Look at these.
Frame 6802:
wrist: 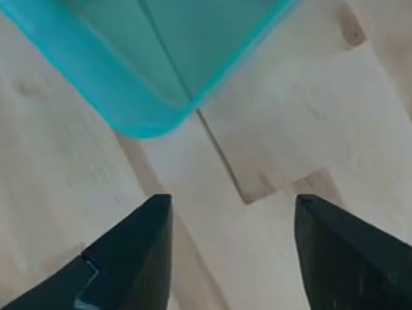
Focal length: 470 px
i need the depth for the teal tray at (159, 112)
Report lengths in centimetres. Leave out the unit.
23.7
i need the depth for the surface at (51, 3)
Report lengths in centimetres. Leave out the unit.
24.3
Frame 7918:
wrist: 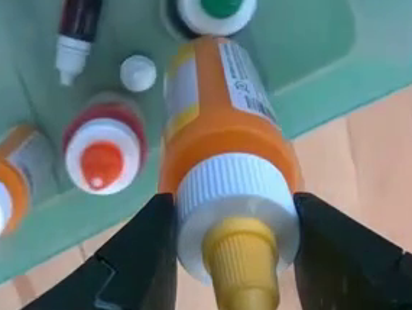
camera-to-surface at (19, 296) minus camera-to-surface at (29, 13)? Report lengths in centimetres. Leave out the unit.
3.8
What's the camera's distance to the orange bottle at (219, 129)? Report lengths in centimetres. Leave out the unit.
10.9
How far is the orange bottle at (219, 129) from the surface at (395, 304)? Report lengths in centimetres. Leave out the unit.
5.6
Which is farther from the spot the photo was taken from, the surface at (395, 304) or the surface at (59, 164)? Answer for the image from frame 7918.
surface at (59, 164)
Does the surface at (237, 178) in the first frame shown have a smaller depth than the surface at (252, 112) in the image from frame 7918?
No
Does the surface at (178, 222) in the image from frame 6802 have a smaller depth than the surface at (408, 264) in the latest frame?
No
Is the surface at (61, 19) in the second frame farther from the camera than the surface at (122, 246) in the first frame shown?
Yes
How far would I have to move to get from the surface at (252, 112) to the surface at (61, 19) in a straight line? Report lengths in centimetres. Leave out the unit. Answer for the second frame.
16.0
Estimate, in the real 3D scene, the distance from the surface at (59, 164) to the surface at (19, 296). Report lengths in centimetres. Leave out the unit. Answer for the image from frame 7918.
8.6
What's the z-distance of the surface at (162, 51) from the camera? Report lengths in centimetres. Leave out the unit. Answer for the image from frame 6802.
23.6
